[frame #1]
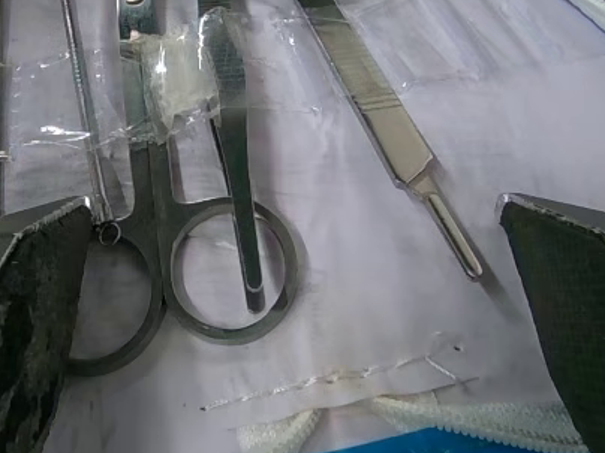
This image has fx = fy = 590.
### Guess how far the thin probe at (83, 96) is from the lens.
around 123 millimetres

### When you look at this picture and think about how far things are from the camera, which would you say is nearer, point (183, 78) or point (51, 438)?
point (51, 438)

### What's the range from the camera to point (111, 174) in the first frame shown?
around 112 millimetres

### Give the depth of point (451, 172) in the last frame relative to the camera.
around 113 millimetres

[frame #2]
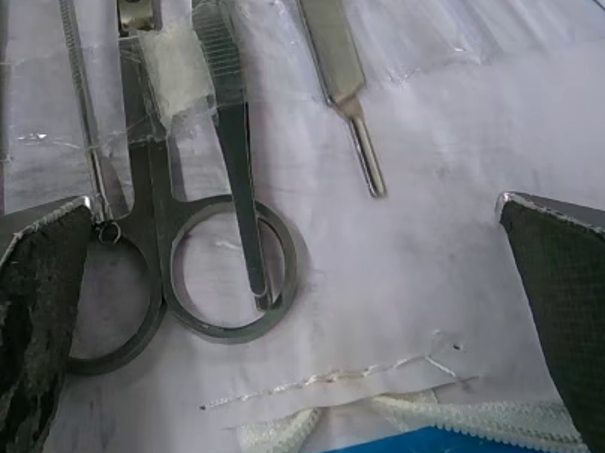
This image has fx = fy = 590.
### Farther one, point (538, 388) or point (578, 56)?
point (578, 56)

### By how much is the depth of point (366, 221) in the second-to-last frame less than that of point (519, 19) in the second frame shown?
24 millimetres

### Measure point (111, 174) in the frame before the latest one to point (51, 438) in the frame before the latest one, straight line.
around 50 millimetres

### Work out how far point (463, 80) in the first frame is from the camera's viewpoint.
around 128 millimetres

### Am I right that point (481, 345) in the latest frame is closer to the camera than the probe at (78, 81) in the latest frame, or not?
yes

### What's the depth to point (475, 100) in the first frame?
around 124 millimetres

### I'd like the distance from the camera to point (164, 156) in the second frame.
around 111 millimetres

